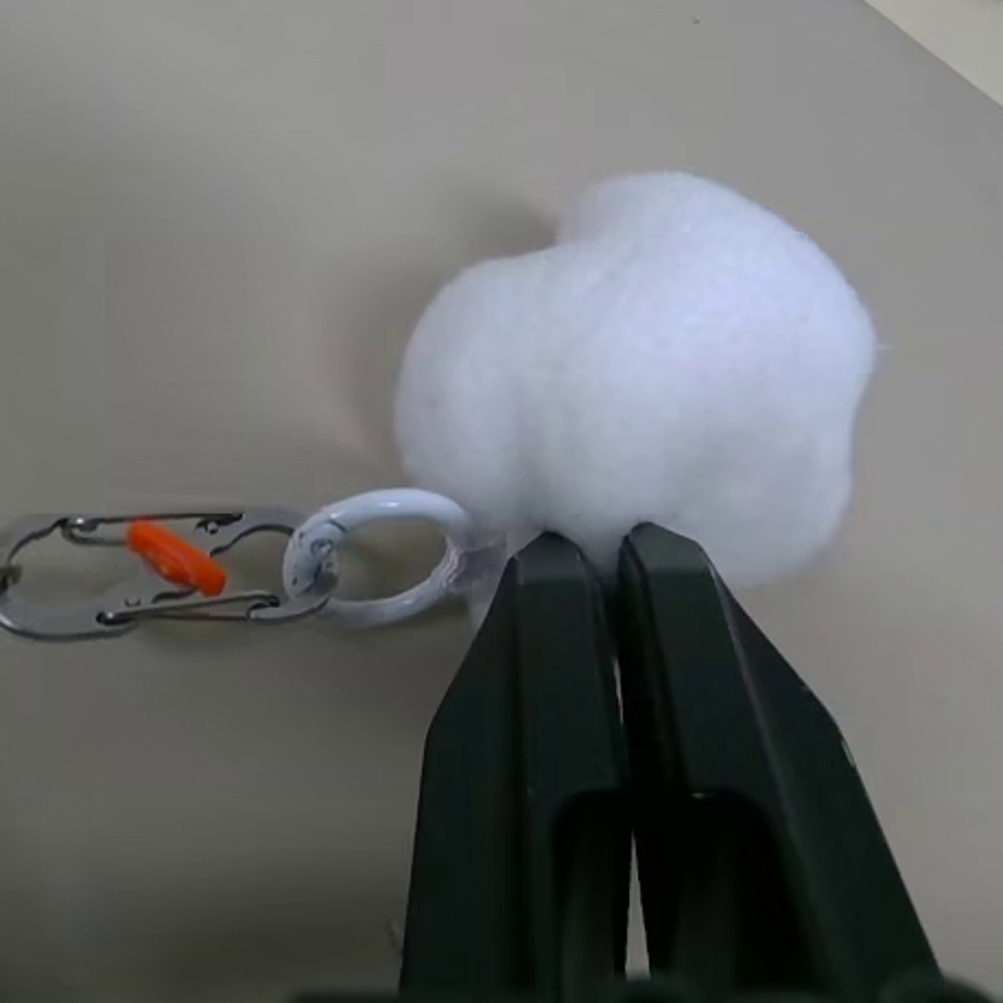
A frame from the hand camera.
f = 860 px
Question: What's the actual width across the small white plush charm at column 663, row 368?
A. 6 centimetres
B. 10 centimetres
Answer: A

